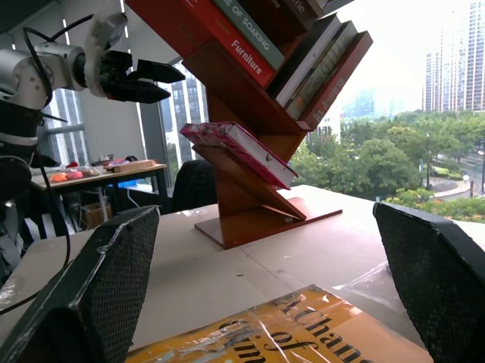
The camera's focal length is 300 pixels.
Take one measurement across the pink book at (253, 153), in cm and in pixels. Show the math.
Physical size ≈ 19.6 cm
Endpoints: (194, 124), (296, 175)
Size in pixels = √((296 − 194)² + (175 − 124)²) = 114 px
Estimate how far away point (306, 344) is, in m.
0.244
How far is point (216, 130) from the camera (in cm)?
45.0
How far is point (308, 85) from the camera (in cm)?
48.9
